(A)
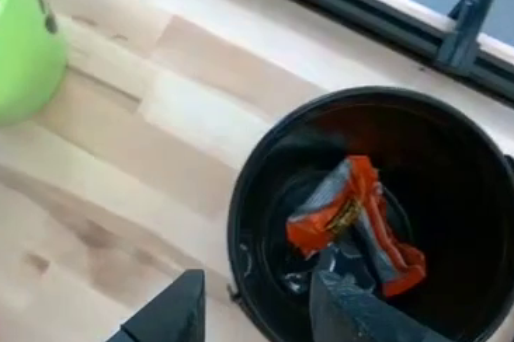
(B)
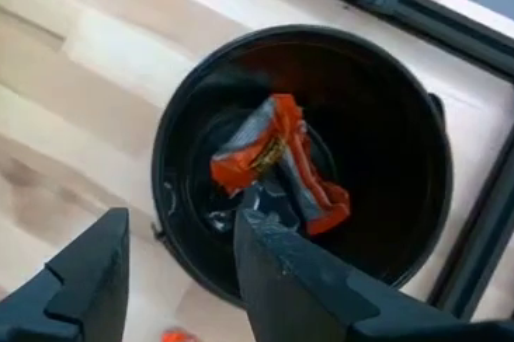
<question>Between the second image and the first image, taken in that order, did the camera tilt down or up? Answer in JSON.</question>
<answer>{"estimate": "up"}</answer>
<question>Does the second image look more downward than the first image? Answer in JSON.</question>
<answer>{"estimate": "yes"}</answer>
